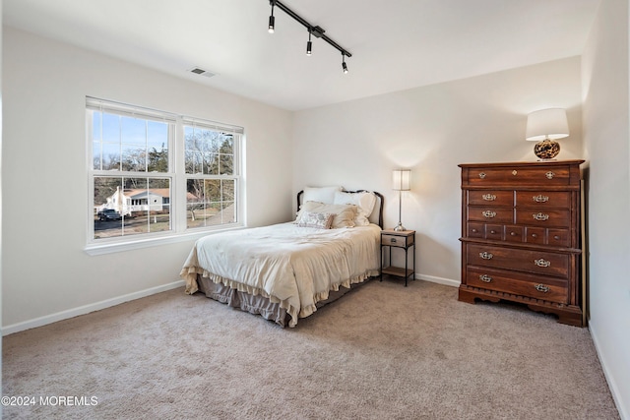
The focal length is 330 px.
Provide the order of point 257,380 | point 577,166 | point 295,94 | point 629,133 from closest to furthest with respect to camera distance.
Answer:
point 629,133, point 257,380, point 577,166, point 295,94

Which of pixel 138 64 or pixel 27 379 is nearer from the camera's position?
pixel 27 379

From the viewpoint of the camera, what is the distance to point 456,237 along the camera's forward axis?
3869 mm

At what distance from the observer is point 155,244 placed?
364cm

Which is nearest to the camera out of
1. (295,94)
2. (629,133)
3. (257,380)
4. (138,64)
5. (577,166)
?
(629,133)

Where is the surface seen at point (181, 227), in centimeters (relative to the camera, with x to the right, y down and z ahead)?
(-161, 21, 398)

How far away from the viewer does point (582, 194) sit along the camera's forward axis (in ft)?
9.48

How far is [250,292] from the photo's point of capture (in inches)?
119

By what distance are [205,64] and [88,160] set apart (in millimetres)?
1488

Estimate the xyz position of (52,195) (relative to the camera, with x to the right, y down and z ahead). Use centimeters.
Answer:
(-233, -13, 292)

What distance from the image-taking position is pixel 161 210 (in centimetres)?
383

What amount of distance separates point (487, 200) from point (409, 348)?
165 centimetres

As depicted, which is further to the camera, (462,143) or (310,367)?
(462,143)

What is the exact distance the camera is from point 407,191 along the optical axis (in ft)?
13.8

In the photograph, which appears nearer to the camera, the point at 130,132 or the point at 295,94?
the point at 130,132

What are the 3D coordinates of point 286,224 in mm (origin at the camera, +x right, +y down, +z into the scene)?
(-389, 205, 4574)

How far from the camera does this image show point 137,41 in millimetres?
2916

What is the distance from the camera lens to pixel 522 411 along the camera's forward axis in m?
1.83

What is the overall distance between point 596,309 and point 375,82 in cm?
303

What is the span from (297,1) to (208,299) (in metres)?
2.85

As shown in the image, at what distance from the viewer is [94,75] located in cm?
313

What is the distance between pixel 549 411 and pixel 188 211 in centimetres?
382

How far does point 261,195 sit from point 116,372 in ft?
9.98
